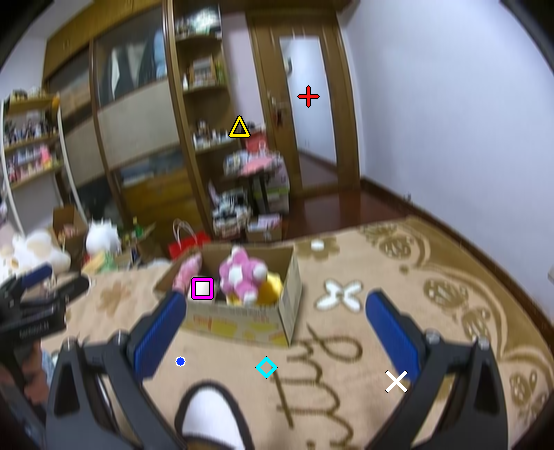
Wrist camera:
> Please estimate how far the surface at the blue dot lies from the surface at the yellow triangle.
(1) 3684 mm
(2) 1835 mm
(2)
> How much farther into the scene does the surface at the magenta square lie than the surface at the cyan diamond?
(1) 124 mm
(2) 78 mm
(2)
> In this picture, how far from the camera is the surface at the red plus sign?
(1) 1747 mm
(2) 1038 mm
(1)
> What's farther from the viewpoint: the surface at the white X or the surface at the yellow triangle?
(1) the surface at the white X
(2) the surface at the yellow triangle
(2)
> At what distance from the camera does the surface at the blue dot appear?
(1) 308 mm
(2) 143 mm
(1)
